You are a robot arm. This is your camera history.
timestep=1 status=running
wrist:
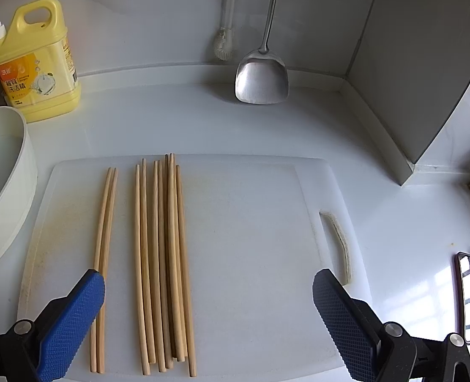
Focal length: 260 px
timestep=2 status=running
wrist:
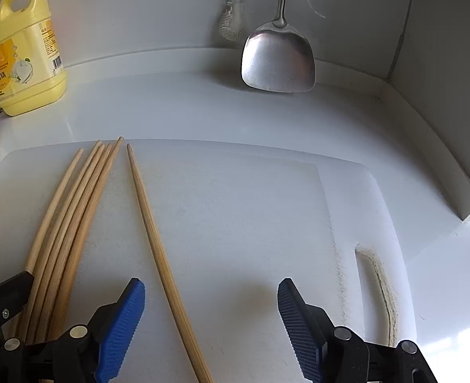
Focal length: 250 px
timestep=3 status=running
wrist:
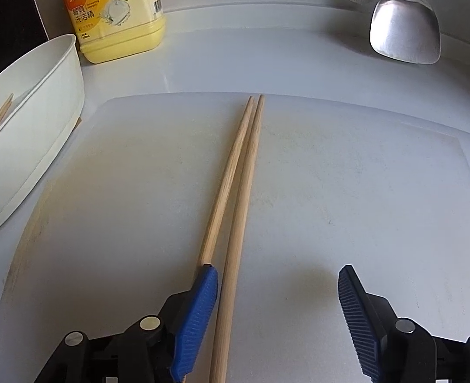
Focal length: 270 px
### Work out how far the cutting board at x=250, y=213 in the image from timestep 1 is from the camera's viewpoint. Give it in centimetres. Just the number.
29.6

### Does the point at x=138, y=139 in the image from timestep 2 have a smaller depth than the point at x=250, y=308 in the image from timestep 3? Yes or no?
no

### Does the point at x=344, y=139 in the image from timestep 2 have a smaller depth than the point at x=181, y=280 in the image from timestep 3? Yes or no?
no

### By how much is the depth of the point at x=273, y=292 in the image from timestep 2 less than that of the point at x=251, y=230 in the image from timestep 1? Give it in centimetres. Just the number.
16.2

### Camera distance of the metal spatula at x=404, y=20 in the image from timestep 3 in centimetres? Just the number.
22.2

